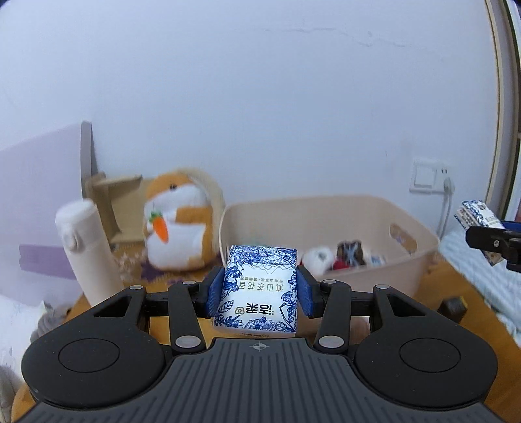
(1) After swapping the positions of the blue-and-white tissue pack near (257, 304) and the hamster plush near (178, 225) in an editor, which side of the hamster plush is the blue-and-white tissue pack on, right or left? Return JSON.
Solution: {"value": "left"}
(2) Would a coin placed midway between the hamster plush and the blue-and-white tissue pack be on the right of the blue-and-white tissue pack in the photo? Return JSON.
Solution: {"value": "no"}
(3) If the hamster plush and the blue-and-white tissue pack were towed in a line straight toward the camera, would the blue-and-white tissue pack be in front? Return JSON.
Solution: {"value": "yes"}
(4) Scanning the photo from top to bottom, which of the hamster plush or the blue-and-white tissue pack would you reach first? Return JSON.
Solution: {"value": "the hamster plush"}
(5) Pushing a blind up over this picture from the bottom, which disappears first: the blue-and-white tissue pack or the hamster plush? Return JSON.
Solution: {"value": "the blue-and-white tissue pack"}
